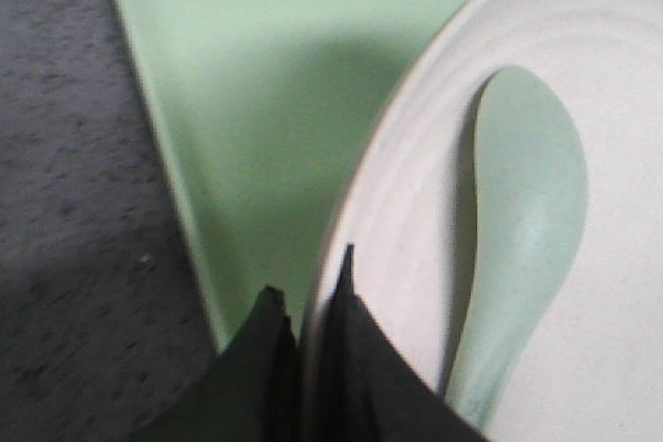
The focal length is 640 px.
Operator: How long is the sage-green spoon-like utensil physically (mm)? Digits only.
Robot: 85
